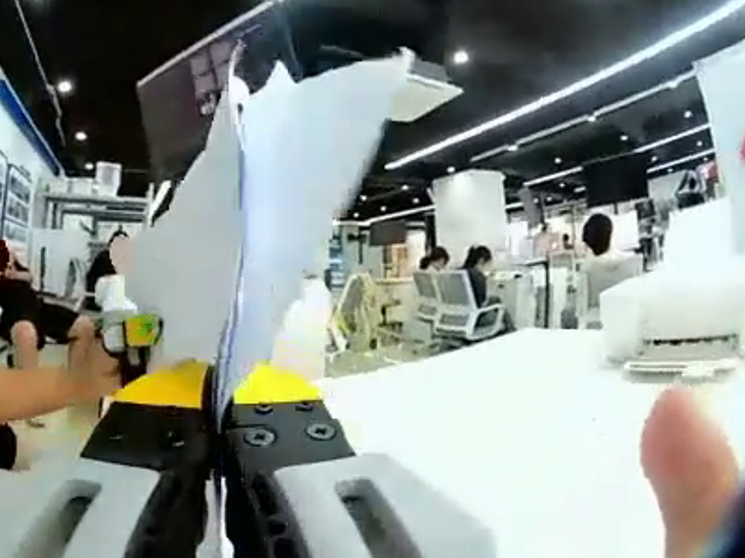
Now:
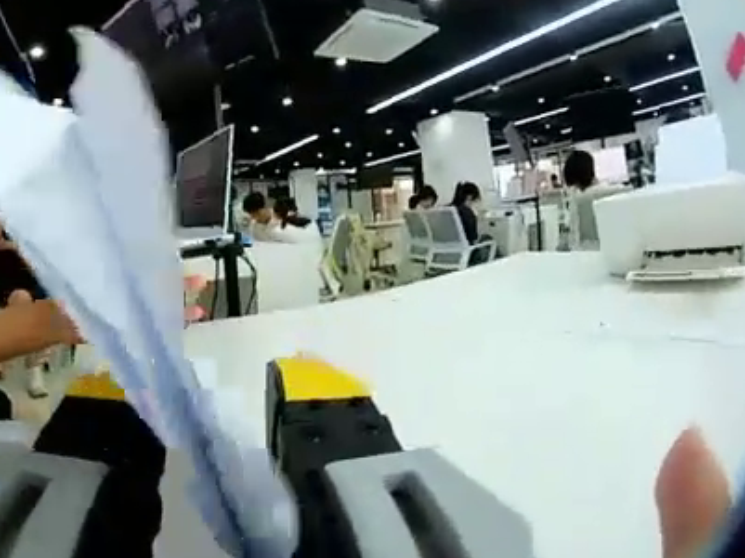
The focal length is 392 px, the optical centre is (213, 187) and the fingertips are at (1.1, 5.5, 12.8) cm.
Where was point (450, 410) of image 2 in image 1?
[453, 469]
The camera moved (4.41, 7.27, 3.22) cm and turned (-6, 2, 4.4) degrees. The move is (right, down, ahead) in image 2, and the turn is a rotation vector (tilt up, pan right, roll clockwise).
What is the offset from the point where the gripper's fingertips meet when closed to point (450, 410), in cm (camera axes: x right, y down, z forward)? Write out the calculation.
Match in image 1: (453, 469)
Lens distortion: too large to triangulate
Depth ≈ 24.6 cm
Right of the camera ≈ 20.0 cm
Down from the camera ≈ 18.8 cm
From the fingertips = (right, down, depth) - fingertips = (20.0, 18.8, 24.6) - (1.1, 5.5, 12.8) = (18.9, 13.3, 11.8) cm
Is that point where the fingertips would close? no
